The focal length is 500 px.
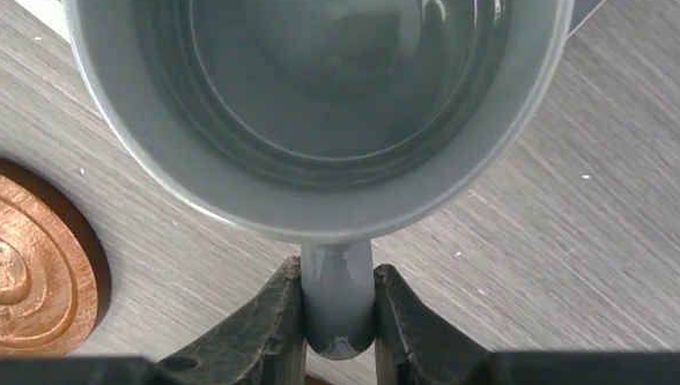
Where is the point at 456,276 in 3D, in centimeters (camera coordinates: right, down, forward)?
(5.0, 3.6, 21.2)

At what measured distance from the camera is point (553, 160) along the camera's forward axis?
0.19 meters

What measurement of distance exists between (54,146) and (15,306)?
0.291 feet

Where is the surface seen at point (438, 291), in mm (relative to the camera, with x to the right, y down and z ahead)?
(43, 44, 217)

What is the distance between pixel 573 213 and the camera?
19.4 centimetres

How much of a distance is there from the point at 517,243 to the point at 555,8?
0.416 feet

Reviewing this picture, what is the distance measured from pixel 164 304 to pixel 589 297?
0.19 metres

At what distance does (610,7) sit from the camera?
16.4 centimetres

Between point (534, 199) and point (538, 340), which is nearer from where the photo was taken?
point (534, 199)

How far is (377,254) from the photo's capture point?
0.21 meters

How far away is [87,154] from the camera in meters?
0.21

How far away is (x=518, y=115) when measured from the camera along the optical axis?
0.10 meters

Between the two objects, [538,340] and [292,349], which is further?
[538,340]

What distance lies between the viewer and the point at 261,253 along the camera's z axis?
8.67 inches

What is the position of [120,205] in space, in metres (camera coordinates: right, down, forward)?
(-0.095, 0.006, 0.220)

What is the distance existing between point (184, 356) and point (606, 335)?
0.20 metres

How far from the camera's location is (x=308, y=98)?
0.15 metres

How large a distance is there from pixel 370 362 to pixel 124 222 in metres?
0.13

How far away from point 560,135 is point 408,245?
7.3 cm

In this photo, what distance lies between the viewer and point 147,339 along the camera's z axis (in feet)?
0.82

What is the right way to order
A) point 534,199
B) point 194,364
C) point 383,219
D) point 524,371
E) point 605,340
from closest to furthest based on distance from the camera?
1. point 524,371
2. point 194,364
3. point 383,219
4. point 534,199
5. point 605,340

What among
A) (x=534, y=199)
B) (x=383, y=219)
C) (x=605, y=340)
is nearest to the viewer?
(x=383, y=219)

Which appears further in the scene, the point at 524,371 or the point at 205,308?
the point at 205,308
